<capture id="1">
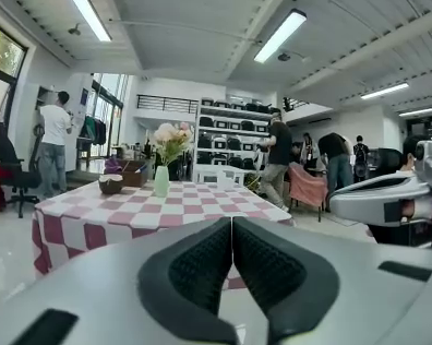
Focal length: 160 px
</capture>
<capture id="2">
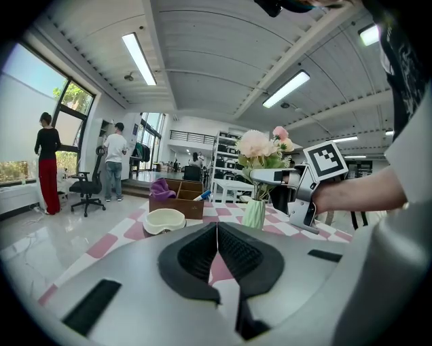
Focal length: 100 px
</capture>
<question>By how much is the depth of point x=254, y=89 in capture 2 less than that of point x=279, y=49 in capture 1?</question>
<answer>0.41 m</answer>
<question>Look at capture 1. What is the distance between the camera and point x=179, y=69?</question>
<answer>3.25 m</answer>
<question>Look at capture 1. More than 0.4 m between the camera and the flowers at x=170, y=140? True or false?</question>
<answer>True</answer>
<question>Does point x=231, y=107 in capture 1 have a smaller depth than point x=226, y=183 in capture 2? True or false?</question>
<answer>False</answer>
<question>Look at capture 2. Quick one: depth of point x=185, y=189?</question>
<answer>0.44 m</answer>
